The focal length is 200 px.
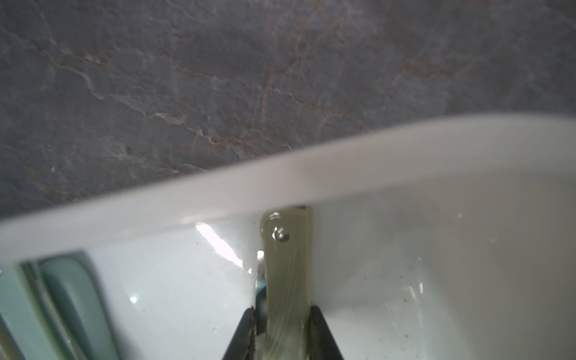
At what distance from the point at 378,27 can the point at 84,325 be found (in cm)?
18.6

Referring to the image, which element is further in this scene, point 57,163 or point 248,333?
point 57,163

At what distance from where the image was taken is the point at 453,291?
3.74 inches

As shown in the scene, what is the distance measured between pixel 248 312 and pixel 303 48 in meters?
0.103

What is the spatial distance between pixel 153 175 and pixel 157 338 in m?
0.085

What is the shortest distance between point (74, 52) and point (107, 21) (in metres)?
0.020

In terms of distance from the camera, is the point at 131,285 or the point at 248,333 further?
the point at 131,285

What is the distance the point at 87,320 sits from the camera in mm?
103

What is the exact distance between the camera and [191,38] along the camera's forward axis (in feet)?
0.270

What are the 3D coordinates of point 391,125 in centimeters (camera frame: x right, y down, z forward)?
(4.6, -2.1, 8.4)

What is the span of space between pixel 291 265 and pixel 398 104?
0.247 feet

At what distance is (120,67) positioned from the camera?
0.086m

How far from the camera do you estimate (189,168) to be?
0.305 ft

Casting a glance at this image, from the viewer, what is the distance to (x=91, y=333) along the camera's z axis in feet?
0.338

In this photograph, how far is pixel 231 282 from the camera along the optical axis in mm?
101

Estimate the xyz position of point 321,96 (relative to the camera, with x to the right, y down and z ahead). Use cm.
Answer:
(1.7, -3.2, 8.3)

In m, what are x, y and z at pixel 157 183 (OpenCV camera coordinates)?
(-0.059, 0.002, 0.095)

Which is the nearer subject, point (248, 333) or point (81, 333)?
point (248, 333)

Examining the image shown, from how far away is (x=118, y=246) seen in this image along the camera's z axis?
0.331 ft

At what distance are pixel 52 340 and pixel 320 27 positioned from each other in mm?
174

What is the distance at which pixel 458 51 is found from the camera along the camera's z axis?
0.077 meters
